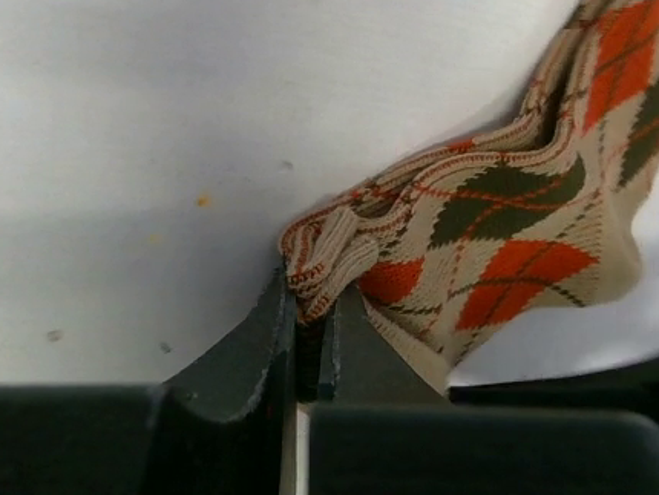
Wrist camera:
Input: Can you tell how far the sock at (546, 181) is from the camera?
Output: Around 179 millimeters
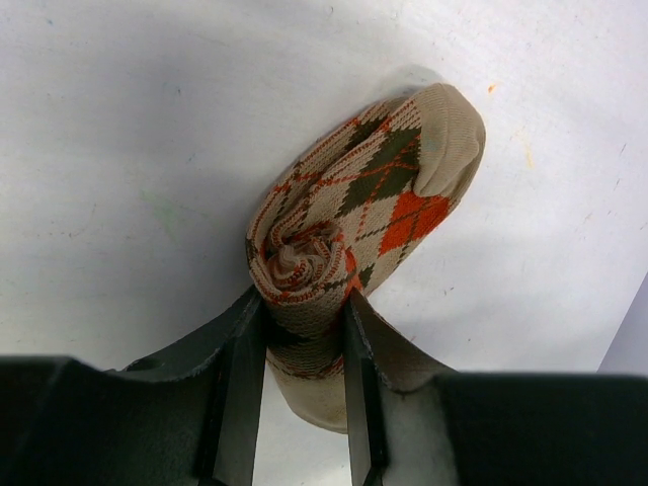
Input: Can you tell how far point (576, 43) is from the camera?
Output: Around 231 millimeters
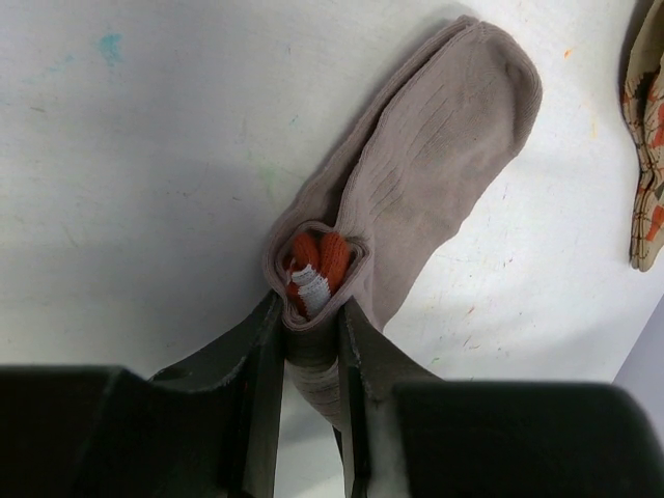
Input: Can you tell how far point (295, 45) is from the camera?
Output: Around 122 millimeters
